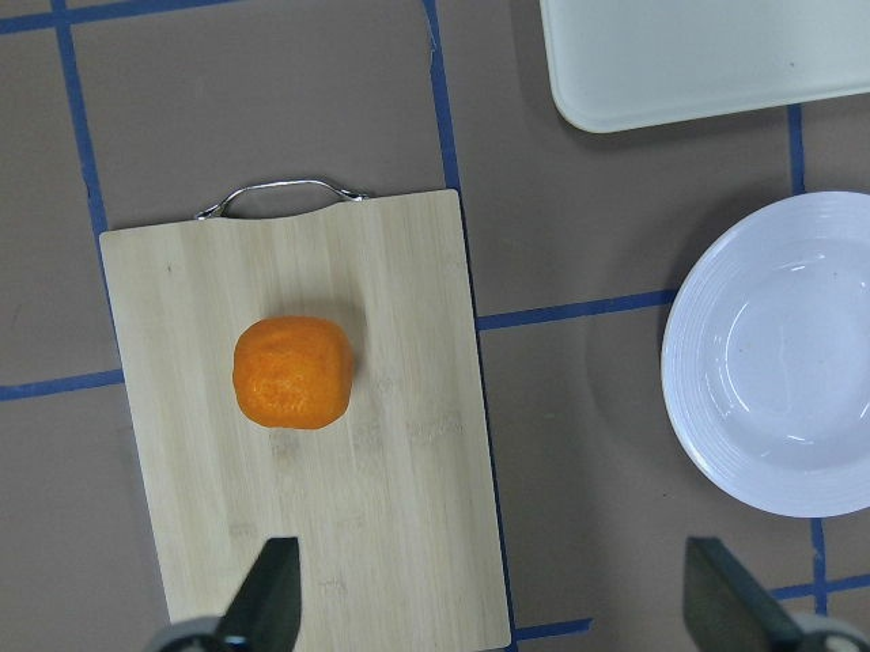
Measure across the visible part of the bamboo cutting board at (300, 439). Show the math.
True span: about 24.1 cm
Edge pixels: (141, 459), (483, 417)
Apparent span = sqrt((483 - 141)^2 + (459 - 417)^2) = 345 px
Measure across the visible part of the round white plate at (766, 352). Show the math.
True span: about 20.8 cm
Edge pixels: (766, 208), (766, 510)
Apparent span = 510 - 208 = 302 px
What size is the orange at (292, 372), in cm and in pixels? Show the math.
True span: about 7.1 cm
Edge pixels: (233, 372), (352, 372)
Apparent span = 352 - 233 = 119 px
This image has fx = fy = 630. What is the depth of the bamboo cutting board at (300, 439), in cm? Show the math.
Distance = focal length * true span / apparent span = 630 * 24.1 / 345 = 44.0 cm
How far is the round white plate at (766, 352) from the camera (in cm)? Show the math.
Distance = focal length * true span / apparent span = 630 * 20.8 / 302 = 43.4 cm
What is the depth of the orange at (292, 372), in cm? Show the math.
Distance = focal length * true span / apparent span = 630 * 7.1 / 119 = 37.6 cm
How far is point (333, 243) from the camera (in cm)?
42.7
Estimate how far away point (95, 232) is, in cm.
43.2
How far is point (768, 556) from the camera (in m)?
0.477
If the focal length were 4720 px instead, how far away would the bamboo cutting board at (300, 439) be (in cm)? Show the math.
Distance = focal length * true span / apparent span = 4720 * 24.1 / 345 = 329.7 cm
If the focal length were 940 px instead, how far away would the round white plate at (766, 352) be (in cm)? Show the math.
Distance = focal length * true span / apparent span = 940 * 20.8 / 302 = 64.7 cm
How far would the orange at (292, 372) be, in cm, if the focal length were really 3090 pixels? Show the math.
Distance = focal length * true span / apparent span = 3090 * 7.1 / 119 = 184.4 cm
